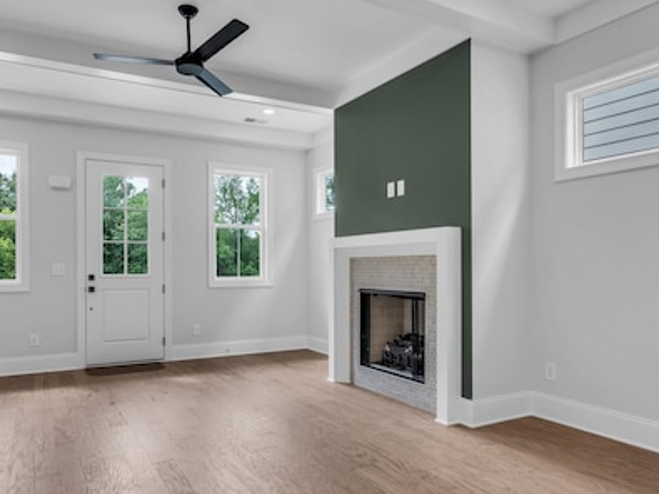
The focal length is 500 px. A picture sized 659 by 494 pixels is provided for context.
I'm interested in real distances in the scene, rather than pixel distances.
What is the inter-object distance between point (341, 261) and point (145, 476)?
2.95 metres

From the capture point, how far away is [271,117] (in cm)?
597

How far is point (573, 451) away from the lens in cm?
326

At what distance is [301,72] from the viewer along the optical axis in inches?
188

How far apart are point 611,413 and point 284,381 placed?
2792 mm

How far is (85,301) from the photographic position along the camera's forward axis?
546cm

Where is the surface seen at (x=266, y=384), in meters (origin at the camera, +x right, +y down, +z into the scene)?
(-0.63, 1.36, 4.83)

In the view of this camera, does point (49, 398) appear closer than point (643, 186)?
No

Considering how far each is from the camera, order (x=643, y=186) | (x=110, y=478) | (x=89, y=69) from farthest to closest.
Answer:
(x=89, y=69) → (x=643, y=186) → (x=110, y=478)

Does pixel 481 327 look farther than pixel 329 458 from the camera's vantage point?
Yes

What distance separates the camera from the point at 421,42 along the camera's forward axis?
4167mm

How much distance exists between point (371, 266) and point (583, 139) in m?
2.03

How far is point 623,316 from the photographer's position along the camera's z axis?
138 inches

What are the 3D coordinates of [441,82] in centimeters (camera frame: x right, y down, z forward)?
(86, -129, 408)

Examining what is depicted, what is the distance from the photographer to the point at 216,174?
6450 millimetres

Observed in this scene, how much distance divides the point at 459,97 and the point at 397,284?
5.45 ft

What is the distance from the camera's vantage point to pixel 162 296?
5.96 metres

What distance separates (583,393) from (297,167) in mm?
4536

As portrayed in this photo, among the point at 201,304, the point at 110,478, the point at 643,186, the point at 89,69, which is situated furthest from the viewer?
the point at 201,304

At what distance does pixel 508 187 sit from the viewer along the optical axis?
4010 mm

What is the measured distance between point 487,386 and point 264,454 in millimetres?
1797

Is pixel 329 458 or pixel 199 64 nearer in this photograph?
pixel 329 458

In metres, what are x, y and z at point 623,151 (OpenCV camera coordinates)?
(1.99, -0.65, 3.62)
